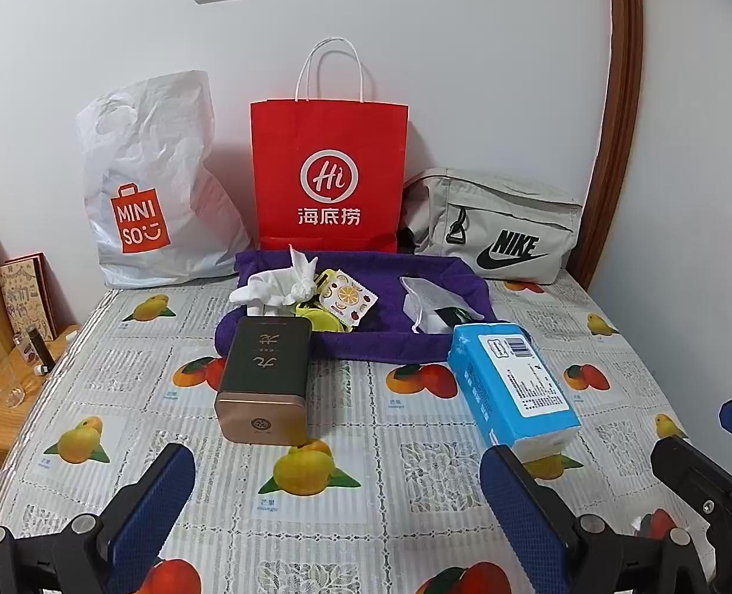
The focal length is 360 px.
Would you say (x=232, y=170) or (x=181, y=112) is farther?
(x=232, y=170)

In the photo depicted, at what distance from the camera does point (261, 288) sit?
1.360ft

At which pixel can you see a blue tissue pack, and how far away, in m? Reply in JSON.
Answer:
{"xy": [511, 389], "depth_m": 0.322}

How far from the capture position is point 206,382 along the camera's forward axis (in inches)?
14.33

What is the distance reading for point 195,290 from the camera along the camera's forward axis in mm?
514

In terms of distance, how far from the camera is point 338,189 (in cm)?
53.4

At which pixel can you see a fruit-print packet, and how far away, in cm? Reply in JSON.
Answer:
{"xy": [344, 298], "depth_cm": 46.1}

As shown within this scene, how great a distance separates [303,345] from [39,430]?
0.333m

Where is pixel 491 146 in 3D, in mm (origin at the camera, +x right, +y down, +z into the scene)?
(251, -306, 646)

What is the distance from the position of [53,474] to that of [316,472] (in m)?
0.278

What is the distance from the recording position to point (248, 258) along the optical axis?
52.3 cm

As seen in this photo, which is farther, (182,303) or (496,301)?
(496,301)

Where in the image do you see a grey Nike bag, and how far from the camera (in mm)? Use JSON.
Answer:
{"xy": [496, 227], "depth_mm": 578}

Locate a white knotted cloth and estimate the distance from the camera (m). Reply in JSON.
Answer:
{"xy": [279, 286], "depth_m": 0.440}

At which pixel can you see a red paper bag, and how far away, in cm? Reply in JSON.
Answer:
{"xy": [329, 175], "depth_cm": 52.0}

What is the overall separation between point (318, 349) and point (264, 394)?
0.123 metres

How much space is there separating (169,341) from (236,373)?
0.583 feet

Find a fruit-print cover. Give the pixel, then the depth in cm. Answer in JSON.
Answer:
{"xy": [332, 526], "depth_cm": 24.7}

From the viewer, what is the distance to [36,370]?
515mm

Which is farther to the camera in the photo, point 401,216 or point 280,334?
point 401,216

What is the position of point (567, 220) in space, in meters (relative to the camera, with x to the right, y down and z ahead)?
(0.390, -0.158, 0.611)

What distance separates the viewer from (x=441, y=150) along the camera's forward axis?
2.111 ft

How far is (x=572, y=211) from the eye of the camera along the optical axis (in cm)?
61.0
